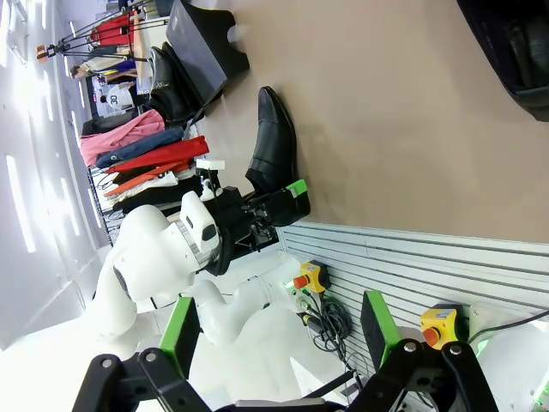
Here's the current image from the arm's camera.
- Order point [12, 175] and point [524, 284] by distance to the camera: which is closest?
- Point [524, 284]
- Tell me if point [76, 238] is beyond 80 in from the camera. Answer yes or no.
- Yes
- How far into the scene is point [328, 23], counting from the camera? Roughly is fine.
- 15 in
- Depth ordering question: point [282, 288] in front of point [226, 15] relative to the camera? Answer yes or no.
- No
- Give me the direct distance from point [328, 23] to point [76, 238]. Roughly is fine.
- 199 in
